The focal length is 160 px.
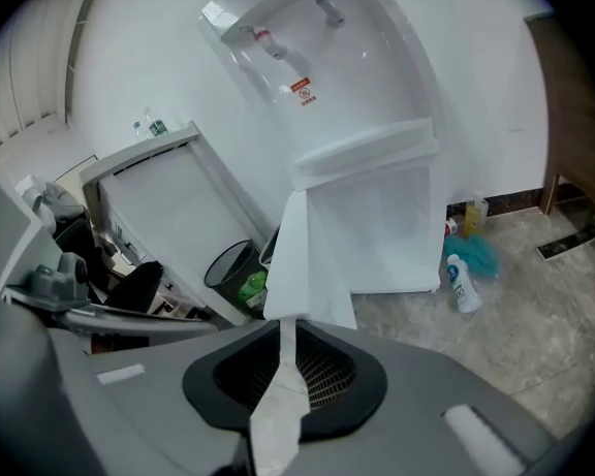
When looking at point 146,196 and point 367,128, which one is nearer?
point 367,128

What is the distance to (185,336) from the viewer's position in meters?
0.07

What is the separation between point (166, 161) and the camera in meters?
0.45

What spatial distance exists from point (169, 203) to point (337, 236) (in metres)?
0.57

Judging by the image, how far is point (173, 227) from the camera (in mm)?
459

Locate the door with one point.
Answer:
[302, 263]

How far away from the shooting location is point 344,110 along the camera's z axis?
213 millimetres

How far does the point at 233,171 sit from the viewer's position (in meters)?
0.63

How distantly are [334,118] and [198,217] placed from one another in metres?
0.58

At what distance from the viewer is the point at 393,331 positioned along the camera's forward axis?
13.84 inches

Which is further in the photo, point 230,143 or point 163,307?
point 163,307

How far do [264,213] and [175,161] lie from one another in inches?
17.96

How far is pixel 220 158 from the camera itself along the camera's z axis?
594 millimetres

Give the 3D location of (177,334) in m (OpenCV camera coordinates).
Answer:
(-0.071, 0.057, 0.068)

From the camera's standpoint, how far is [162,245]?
416 mm

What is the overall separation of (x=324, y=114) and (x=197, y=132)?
2.008 ft

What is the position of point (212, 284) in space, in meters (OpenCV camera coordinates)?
(-0.333, 0.183, 0.547)

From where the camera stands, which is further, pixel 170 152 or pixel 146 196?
pixel 170 152
